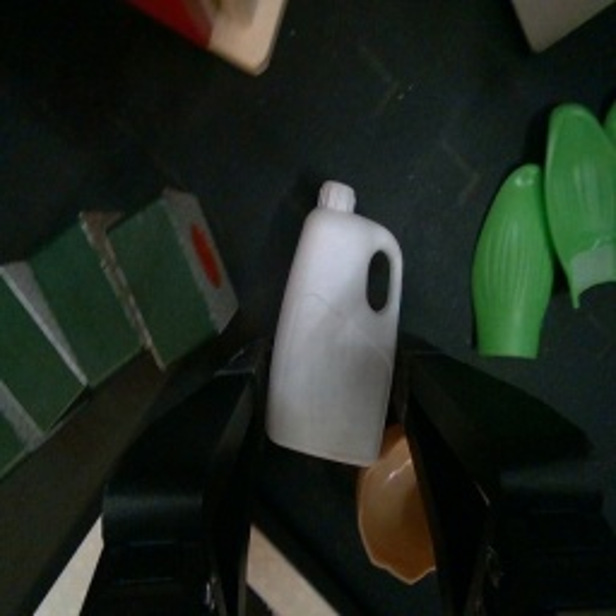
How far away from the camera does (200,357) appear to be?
0.151 metres

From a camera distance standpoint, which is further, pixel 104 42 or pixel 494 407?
pixel 104 42

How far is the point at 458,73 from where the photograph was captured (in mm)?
142

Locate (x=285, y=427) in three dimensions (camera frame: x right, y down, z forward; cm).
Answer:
(-0.7, 2.7, 11.6)

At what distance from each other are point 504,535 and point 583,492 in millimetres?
16

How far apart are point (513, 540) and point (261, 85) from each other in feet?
0.436

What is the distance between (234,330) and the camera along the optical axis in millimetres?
151

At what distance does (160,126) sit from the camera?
0.472ft

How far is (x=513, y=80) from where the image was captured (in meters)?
0.142

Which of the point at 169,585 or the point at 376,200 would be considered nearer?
the point at 169,585

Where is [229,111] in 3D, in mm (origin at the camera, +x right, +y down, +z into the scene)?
(-30, -56, 144)

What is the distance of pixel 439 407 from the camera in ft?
0.320

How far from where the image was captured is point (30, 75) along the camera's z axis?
0.142 meters

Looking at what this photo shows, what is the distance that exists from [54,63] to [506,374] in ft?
0.663

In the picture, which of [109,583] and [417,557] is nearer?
[109,583]

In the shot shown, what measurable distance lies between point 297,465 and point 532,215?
0.395 feet

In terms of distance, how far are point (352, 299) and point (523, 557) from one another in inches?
2.62

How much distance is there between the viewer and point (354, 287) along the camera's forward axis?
11.8 cm

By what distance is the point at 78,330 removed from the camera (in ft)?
0.343

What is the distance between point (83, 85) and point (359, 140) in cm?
10.7

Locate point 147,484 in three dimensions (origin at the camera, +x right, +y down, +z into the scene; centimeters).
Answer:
(-3.0, 2.5, 7.1)
